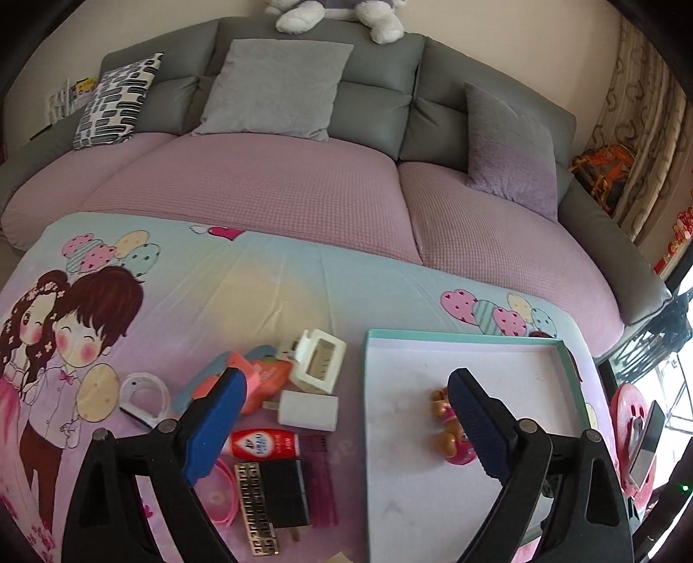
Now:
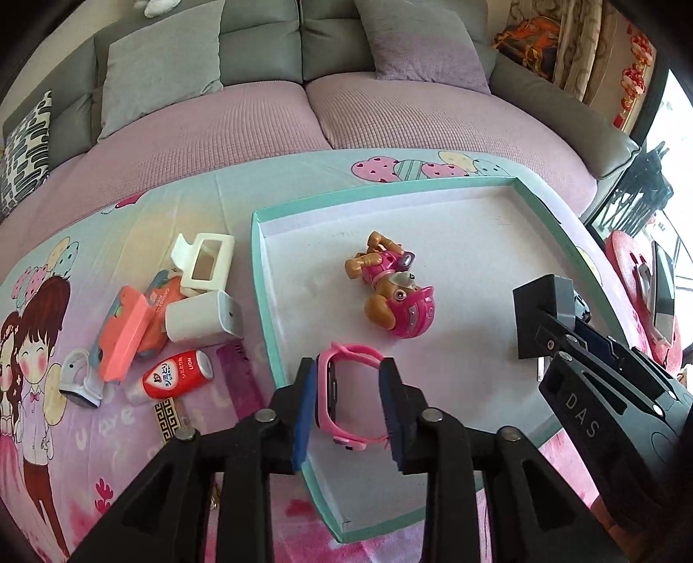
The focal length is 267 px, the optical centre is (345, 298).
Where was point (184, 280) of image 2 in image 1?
[299, 372]
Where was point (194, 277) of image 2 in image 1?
[308, 372]
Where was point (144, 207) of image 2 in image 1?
[244, 253]
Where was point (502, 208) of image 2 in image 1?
[542, 364]
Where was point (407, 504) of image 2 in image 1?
out of view
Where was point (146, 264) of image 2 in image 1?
[243, 322]
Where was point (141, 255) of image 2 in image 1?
[238, 309]
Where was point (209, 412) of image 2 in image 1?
hidden
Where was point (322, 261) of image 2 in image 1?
[407, 385]
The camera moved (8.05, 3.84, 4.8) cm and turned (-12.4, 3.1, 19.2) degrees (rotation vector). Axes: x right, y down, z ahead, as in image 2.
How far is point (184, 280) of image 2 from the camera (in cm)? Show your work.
Match in image 1: (299, 372)
Lens distortion: too large to triangulate
Depth by eye ≈ 16.5 cm
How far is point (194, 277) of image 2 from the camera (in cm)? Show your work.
Match in image 1: (308, 372)
Lens distortion: too large to triangulate
Depth by eye ≈ 16.9 cm
